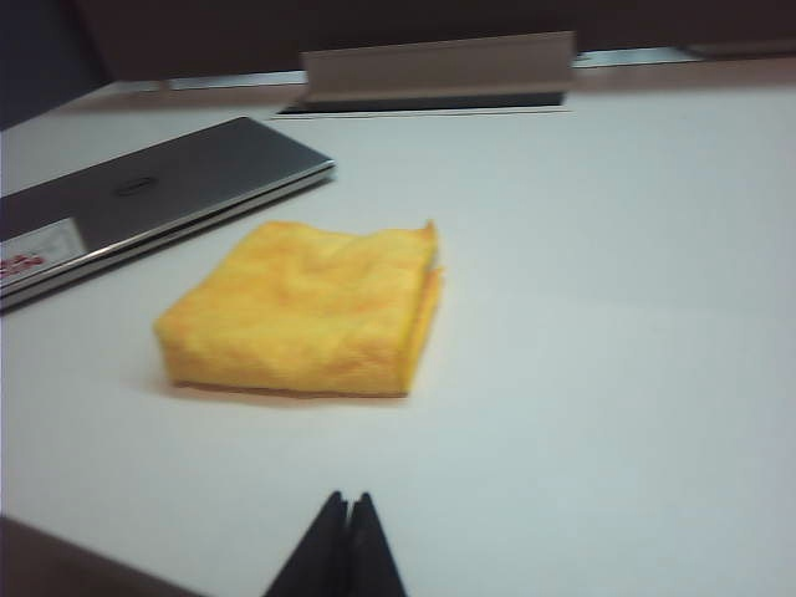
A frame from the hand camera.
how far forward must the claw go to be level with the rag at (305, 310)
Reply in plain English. The rag at (305, 310) lies ahead of the gripper tips, along the gripper axis, by 8.9 inches.
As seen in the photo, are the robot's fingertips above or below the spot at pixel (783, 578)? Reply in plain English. In the photo, the robot's fingertips are above the spot at pixel (783, 578).
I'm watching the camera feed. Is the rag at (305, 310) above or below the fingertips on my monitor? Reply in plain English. In the picture, the rag at (305, 310) is above the fingertips.
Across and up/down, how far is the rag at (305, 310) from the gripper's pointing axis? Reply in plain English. To line the gripper up with the rag at (305, 310) in its own frame, it should move 2.2 inches left and 4.2 inches down.
